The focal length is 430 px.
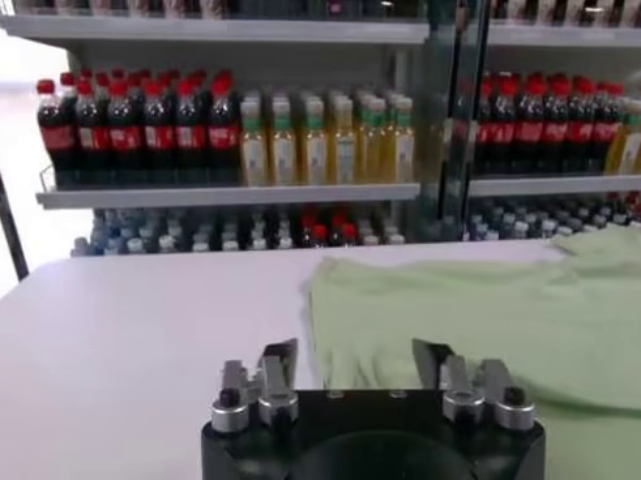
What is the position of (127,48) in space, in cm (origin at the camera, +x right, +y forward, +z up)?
(-52.4, 118.5, 51.9)

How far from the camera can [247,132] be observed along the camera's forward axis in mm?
996

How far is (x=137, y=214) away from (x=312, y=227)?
50.1cm

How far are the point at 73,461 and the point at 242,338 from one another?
146mm

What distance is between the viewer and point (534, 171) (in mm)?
1112

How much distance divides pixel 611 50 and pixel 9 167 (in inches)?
78.77

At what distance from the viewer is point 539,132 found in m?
1.069

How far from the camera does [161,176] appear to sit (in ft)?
3.316

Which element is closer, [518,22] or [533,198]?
[518,22]

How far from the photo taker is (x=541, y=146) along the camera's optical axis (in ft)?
3.569

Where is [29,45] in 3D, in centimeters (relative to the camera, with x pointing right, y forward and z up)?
(-87.2, 131.3, 58.4)

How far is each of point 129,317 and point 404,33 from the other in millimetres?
835

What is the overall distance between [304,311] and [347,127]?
2.301 ft

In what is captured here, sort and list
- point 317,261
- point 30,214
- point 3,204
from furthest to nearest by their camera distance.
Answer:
point 30,214
point 3,204
point 317,261

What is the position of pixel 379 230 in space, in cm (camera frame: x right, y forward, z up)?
(16.7, 121.6, 2.7)

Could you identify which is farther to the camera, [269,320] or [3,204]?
[3,204]

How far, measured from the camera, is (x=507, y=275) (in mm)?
463

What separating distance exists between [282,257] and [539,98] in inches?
34.47

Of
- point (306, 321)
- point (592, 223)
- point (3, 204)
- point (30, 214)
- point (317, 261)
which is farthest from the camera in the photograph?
point (30, 214)

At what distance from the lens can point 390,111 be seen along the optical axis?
1038 mm

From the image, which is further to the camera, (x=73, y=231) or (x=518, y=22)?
(x=73, y=231)

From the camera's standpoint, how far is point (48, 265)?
0.491 m

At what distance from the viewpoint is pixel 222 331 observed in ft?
1.236
